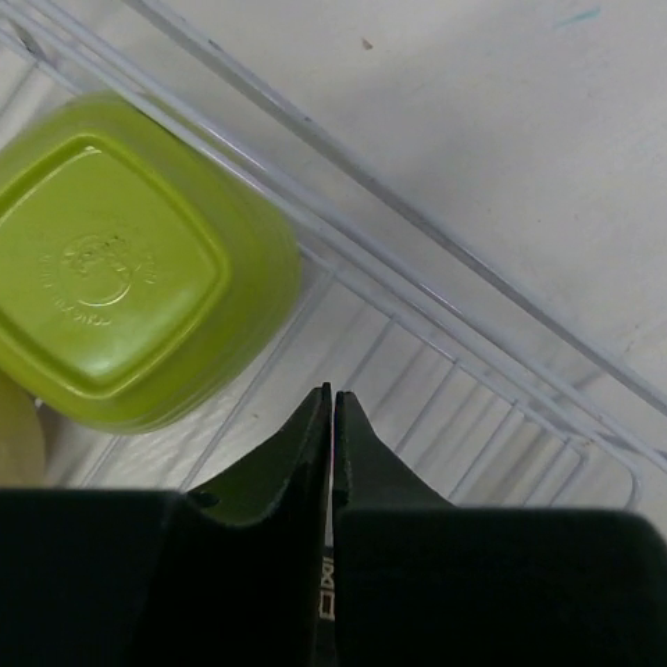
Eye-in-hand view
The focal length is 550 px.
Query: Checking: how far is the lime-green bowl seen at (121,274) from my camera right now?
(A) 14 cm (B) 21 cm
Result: A
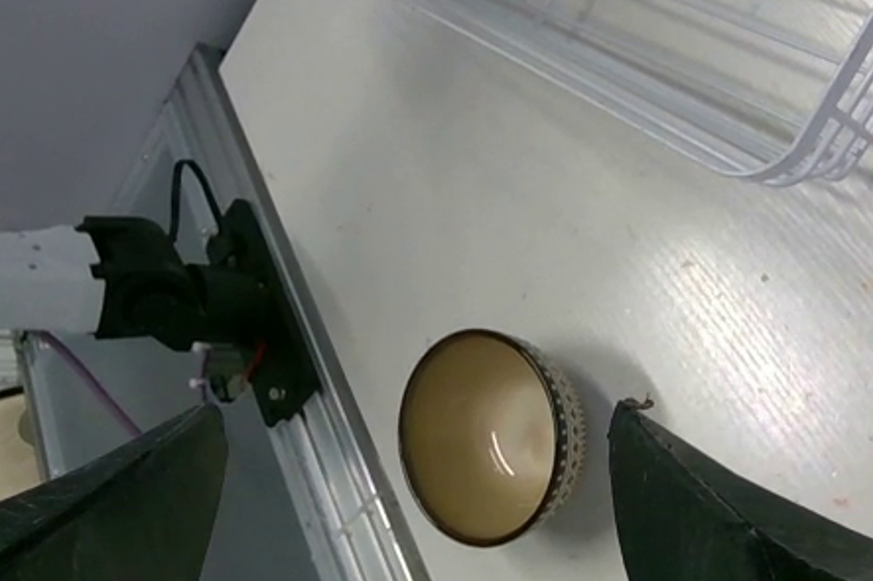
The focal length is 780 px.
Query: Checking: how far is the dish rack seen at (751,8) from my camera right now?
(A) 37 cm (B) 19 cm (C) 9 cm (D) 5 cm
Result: A
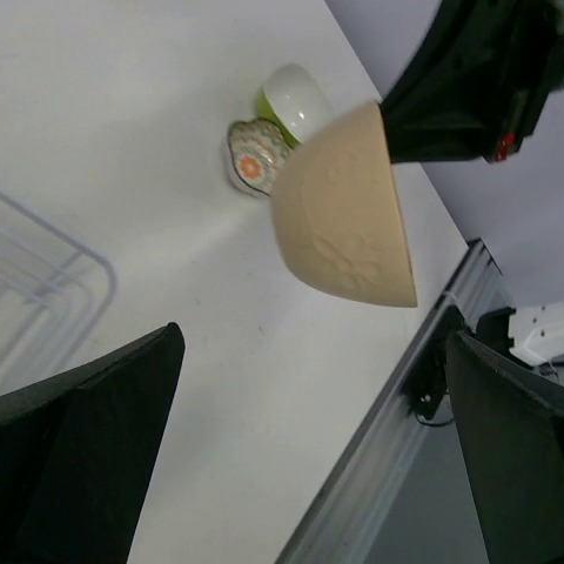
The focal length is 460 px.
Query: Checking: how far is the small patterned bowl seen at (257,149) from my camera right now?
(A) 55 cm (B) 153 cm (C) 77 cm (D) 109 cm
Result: A
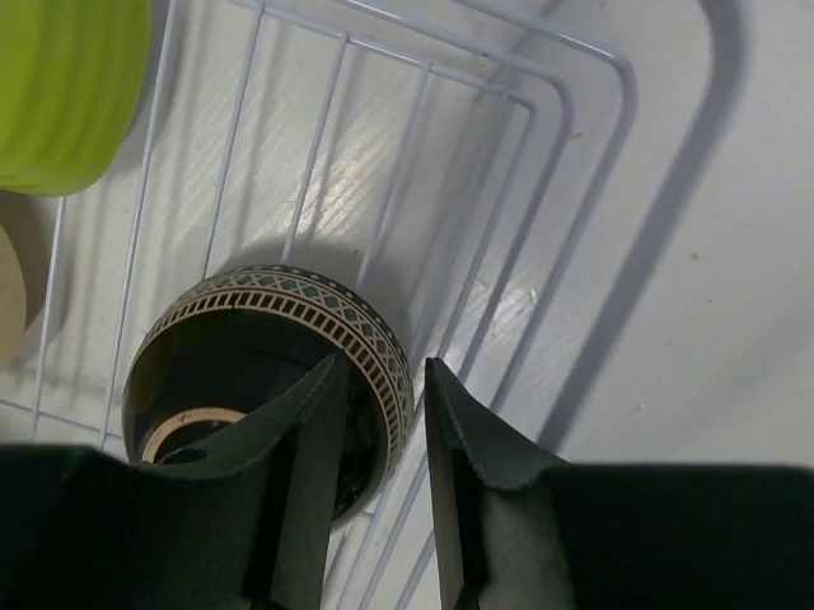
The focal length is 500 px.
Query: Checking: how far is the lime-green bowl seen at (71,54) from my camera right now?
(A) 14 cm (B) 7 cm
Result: A
